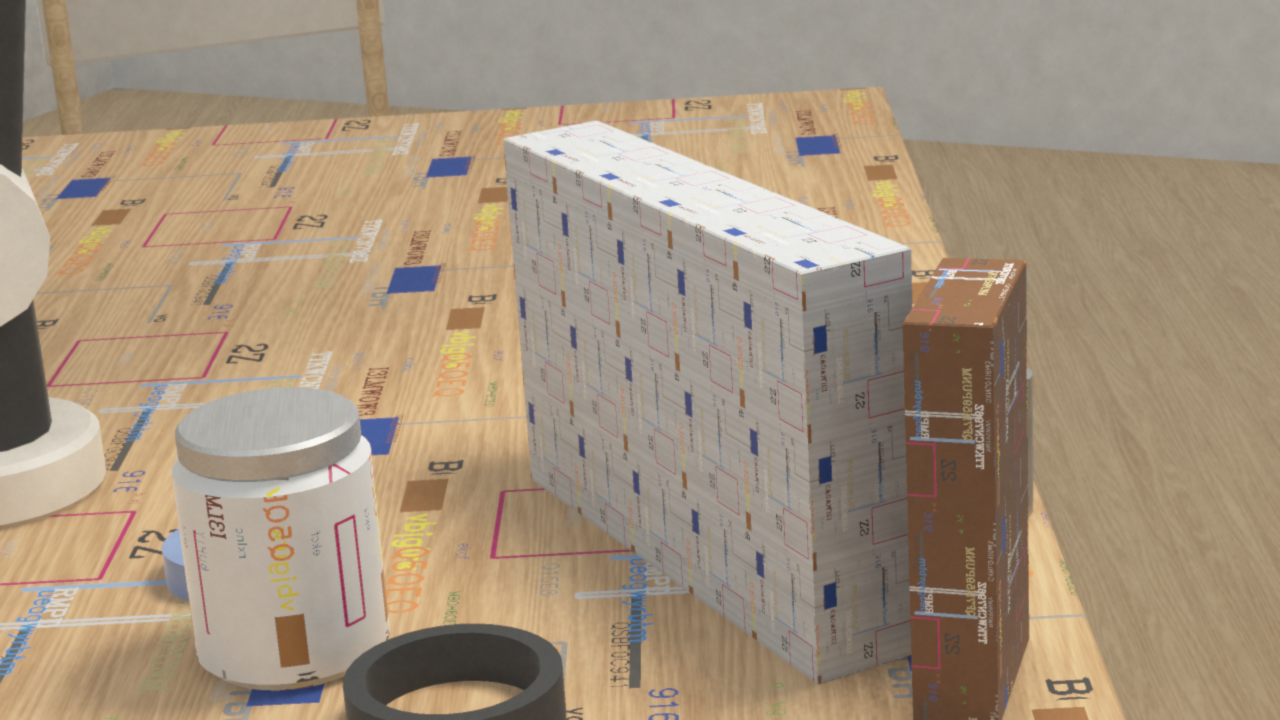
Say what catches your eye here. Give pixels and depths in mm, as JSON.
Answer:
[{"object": "box", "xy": [719, 387], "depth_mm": 1080}, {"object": "jar", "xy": [279, 537], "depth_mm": 1054}]

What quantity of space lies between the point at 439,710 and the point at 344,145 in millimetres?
1030

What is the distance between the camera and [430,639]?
3.520ft

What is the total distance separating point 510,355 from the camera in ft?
4.900

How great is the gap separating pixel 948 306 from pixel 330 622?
313mm

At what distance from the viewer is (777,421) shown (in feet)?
3.407

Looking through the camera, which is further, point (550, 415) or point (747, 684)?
point (550, 415)

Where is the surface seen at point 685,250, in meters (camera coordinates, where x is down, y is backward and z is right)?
(-0.049, -1.081, 0.020)

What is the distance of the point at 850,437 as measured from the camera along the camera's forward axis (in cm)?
102.9

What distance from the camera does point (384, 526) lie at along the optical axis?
1.253 meters

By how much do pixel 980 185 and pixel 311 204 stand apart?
2850 millimetres

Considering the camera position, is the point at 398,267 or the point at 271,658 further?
the point at 398,267

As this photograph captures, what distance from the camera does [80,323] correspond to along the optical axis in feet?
5.275

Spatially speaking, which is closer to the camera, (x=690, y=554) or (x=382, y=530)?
(x=690, y=554)

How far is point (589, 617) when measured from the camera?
1136mm

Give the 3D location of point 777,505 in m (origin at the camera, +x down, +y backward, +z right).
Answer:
(0.064, -1.055, 0.060)

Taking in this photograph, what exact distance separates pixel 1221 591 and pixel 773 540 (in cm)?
190.6

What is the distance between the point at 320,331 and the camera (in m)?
1.561
